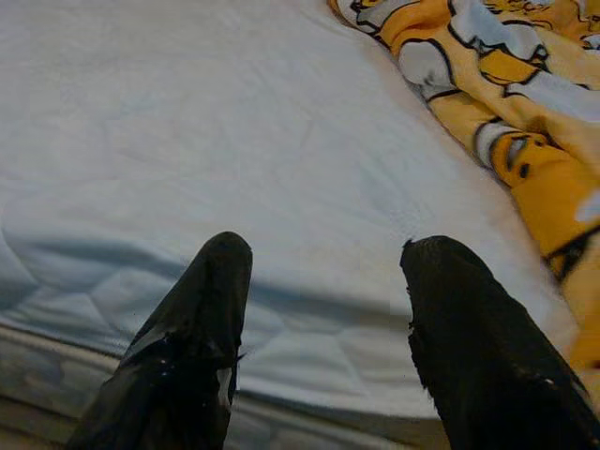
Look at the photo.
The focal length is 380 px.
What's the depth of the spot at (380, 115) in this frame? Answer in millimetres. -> Around 400 millimetres
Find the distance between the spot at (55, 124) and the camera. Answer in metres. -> Around 0.364 metres
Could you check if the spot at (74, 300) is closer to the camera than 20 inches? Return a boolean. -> True
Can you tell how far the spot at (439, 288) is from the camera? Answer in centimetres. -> Around 8.2 centimetres
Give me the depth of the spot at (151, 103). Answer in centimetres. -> Around 39.5 centimetres
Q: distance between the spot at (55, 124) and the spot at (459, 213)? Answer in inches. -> Around 14.9 inches
